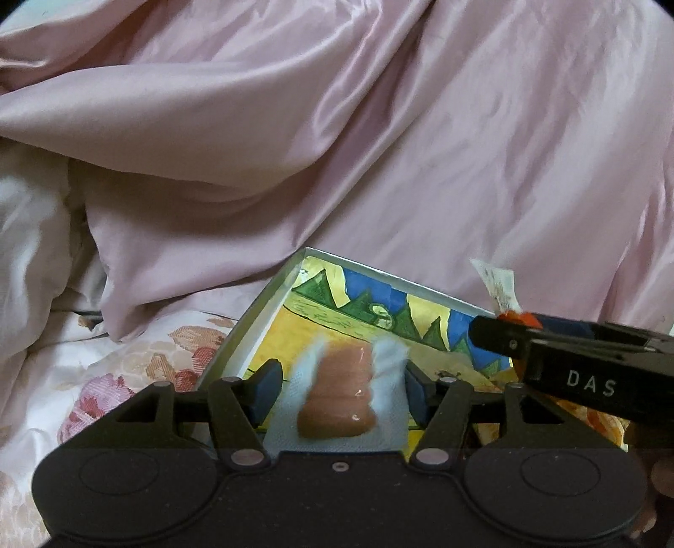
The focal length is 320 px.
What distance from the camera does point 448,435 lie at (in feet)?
0.219

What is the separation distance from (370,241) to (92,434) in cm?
35.9

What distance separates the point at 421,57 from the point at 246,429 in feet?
0.992

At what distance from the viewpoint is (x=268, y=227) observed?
29.6 cm

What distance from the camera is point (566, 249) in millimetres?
374

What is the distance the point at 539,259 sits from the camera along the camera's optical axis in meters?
0.382

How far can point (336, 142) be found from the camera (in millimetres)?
264

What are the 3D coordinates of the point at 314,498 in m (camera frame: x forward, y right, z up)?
(0.048, -0.005, -0.038)

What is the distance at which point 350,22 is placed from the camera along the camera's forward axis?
0.200 meters

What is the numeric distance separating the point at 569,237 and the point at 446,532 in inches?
18.32

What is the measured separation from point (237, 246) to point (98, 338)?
0.152 m

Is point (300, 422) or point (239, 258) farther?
point (239, 258)

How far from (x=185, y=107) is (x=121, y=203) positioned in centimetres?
9.0

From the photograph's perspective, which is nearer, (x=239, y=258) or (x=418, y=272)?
(x=239, y=258)

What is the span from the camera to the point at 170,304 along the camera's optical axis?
0.228m

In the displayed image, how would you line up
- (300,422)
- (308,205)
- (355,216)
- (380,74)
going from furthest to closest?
1. (355,216)
2. (308,205)
3. (380,74)
4. (300,422)

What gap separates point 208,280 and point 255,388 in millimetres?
175

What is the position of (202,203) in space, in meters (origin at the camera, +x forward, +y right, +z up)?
(0.234, -0.113, 0.072)

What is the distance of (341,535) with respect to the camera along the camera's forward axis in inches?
1.56

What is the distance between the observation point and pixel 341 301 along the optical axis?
0.314 m

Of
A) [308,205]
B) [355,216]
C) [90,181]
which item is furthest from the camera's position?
[355,216]

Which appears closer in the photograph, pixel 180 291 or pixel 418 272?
pixel 180 291

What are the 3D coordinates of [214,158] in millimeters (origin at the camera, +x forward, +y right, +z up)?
(176, -80, 84)
